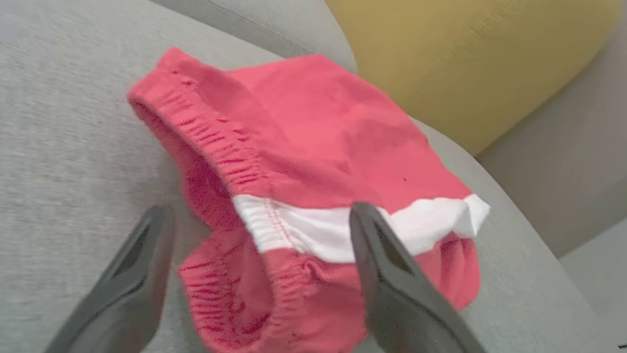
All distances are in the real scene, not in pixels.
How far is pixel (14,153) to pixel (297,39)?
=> 19.6 inches
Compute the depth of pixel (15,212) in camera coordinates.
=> 5.4 inches
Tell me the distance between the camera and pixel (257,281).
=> 5.7 inches
